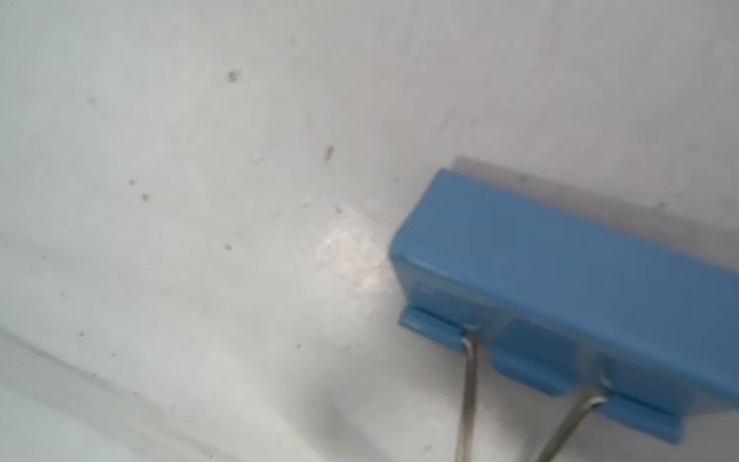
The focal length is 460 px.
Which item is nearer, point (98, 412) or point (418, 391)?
point (418, 391)

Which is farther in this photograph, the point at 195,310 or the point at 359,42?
the point at 195,310

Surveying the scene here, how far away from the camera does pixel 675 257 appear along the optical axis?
0.202 ft

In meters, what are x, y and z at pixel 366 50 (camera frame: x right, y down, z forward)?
(0.000, -0.028, 0.082)

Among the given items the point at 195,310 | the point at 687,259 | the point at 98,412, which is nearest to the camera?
the point at 687,259

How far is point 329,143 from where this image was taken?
0.292 feet

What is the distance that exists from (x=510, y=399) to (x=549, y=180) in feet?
0.132

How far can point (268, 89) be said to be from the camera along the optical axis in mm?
91

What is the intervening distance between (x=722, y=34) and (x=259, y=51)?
7.4 cm

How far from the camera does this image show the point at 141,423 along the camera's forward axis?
0.131m

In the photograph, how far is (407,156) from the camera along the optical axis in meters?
0.083

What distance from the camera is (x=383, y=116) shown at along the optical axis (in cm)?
8.3

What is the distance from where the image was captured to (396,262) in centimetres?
7.1

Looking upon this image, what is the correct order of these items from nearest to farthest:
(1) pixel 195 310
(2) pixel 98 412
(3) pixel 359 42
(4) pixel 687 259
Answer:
(4) pixel 687 259
(3) pixel 359 42
(1) pixel 195 310
(2) pixel 98 412

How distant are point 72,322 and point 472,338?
0.109 metres

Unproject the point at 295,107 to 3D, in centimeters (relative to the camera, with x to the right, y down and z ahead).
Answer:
(-1.3, -2.1, 9.0)

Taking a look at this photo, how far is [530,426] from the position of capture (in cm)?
8.6

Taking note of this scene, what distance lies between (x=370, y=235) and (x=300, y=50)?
3.3cm

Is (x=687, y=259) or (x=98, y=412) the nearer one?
(x=687, y=259)

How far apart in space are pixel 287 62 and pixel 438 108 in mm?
29

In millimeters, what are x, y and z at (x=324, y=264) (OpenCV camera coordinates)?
(-9, 7, 96)

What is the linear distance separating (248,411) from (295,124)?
6.6cm

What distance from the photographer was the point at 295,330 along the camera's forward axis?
0.337 ft
